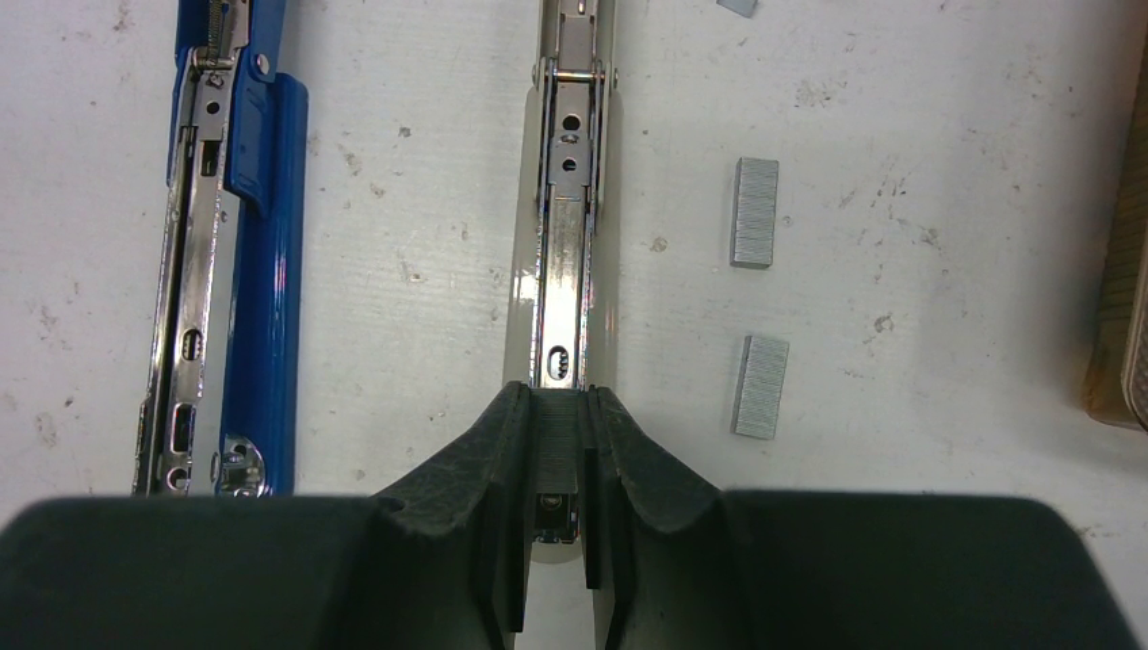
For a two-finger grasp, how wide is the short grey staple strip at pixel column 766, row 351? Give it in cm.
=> 1.4 cm
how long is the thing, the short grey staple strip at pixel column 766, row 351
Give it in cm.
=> 3.2 cm
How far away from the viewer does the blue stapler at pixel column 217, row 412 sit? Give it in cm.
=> 16.7 cm
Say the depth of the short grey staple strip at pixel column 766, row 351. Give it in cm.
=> 18.9 cm
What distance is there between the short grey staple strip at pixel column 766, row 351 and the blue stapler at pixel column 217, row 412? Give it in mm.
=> 167 mm
